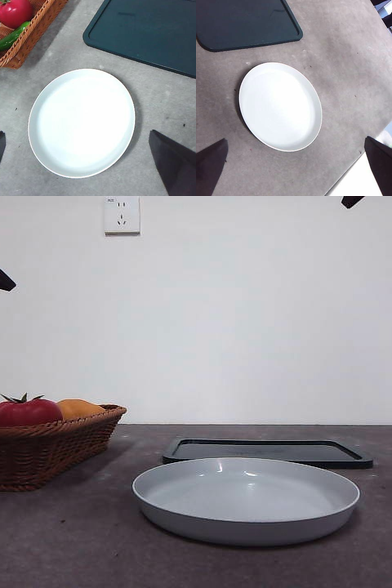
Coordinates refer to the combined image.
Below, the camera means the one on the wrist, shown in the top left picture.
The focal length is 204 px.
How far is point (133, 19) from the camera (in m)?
0.411
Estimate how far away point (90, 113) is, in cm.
35.0
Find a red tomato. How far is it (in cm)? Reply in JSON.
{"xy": [13, 9], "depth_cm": 45.7}
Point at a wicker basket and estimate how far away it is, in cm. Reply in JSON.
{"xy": [44, 11], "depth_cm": 42.6}
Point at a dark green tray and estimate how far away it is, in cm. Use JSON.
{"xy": [158, 29], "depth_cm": 38.2}
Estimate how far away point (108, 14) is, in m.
0.440
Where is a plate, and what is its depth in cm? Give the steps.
Position in the image: (81, 121)
Edges: (81, 69), (81, 178)
Size in pixels = 178 − 69 = 109 px
Actual size ≈ 18.4 cm
Depth = focal length × actual size / size in pixels = 204 × 18.4 / 109 = 34.4 cm
